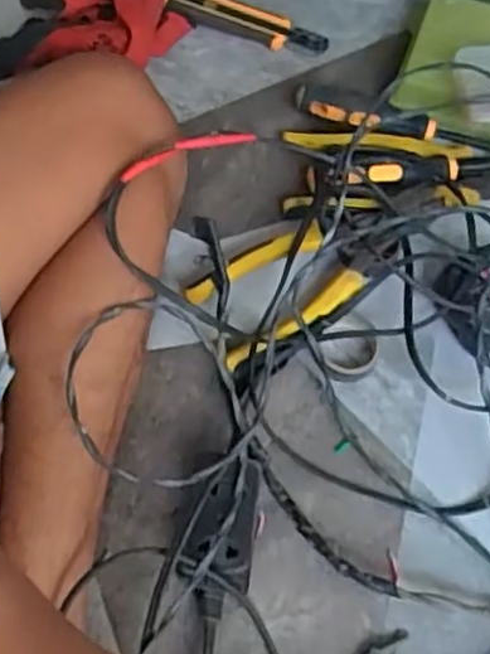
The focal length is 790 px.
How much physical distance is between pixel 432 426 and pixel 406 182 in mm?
177

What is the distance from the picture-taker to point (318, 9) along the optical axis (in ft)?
2.308

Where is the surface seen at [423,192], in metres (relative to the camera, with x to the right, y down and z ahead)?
(0.133, -0.102, 0.599)

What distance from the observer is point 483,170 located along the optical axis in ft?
2.038

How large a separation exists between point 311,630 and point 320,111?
1.217 ft

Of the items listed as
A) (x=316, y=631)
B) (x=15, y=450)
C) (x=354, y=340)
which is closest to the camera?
(x=15, y=450)

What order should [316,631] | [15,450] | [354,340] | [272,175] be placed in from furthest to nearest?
1. [272,175]
2. [354,340]
3. [316,631]
4. [15,450]

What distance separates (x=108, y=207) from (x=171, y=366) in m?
0.137

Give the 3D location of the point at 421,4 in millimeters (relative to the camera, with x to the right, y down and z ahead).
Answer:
(159, -288, 690)

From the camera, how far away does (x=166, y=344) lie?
580 millimetres

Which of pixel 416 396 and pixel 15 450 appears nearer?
pixel 15 450

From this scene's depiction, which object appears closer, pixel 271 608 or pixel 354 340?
pixel 271 608

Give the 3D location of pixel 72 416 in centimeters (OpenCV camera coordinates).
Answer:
(-10.2, 5.1, 47.1)

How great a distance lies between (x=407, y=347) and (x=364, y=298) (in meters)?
0.044

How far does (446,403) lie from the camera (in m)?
0.568

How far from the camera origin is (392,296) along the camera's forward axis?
0.572 meters

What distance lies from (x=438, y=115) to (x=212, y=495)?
0.334 m

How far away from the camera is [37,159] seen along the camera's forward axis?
0.487 meters

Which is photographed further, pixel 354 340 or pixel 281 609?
pixel 354 340

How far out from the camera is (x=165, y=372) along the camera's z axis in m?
0.569

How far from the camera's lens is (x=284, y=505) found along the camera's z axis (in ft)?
1.764

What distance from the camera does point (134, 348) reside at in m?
0.505
